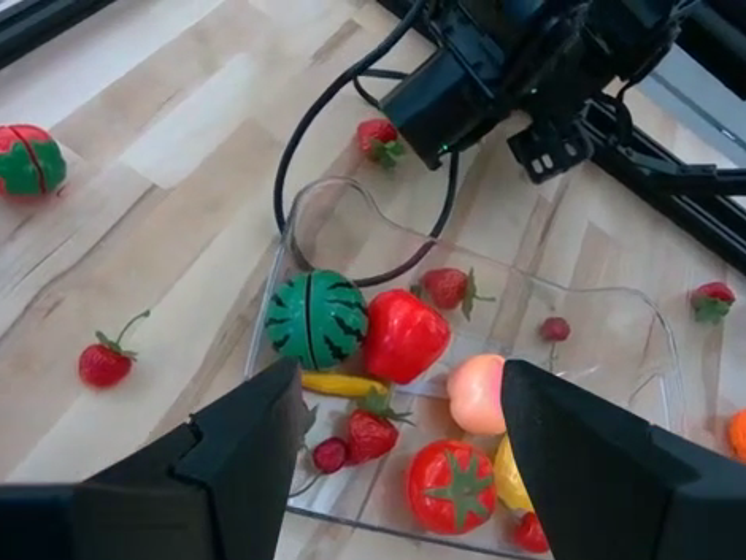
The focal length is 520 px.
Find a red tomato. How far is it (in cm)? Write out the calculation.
Location: (453, 484)
Opposite edges: (445, 440), (454, 533)
Size in pixels = √((454 - 445)² + (533 - 440)²) = 93 px
Physical size ≈ 5.1 cm
Distance = focal length · physical size / size in pixels = 520 · 5.1 / 93 = 28.5 cm
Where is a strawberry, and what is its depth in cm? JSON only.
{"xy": [446, 289], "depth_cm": 38.4}
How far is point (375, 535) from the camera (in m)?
0.312
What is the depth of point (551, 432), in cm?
8.4
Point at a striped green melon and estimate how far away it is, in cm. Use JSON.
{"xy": [313, 316], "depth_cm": 28.8}
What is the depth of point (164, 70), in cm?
39.4
